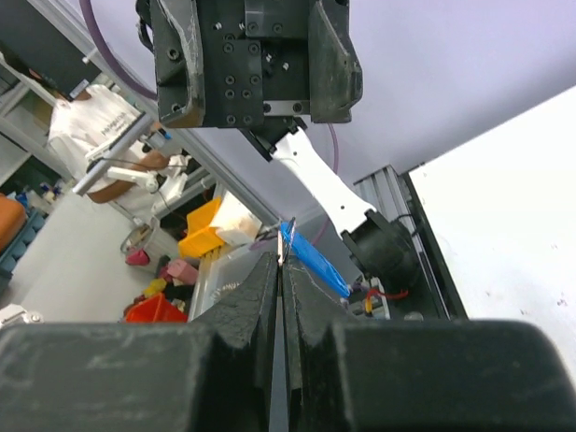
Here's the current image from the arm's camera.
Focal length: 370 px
<question>Which sits closer to the camera, the point at (412, 370) or the point at (292, 59), in this frame?</question>
<answer>The point at (412, 370) is closer to the camera.</answer>
<question>From where this photo was taken, how far away is the point at (365, 144)? Use cm.</question>
<answer>78.3cm, roughly.</answer>
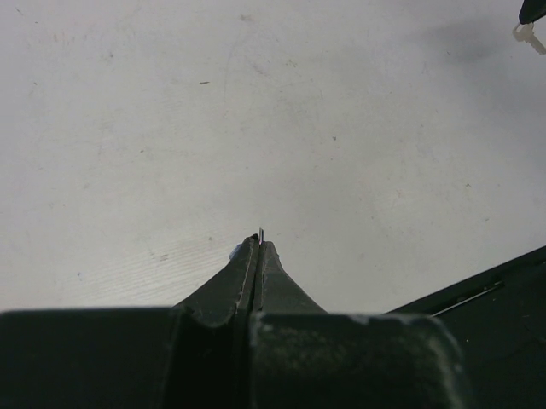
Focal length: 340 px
<question>Which sits closer to the camera, the point at (351, 168) or the point at (158, 228), in this frame?</question>
<answer>The point at (158, 228) is closer to the camera.</answer>
<question>From where this photo was taken, how far away is the point at (521, 265)? Use cm.</question>
<answer>41.5cm, roughly.</answer>
